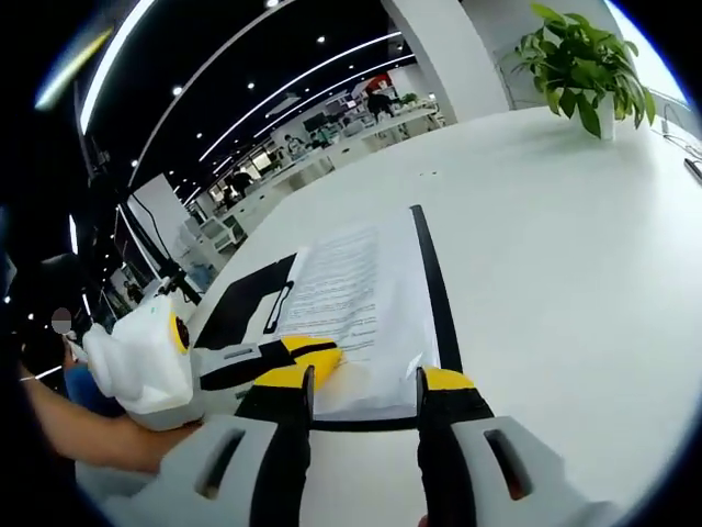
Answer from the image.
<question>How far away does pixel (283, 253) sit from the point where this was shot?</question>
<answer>497 millimeters</answer>
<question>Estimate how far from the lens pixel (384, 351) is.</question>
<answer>174 millimeters</answer>
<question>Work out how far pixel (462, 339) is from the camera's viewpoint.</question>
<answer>163 millimeters</answer>
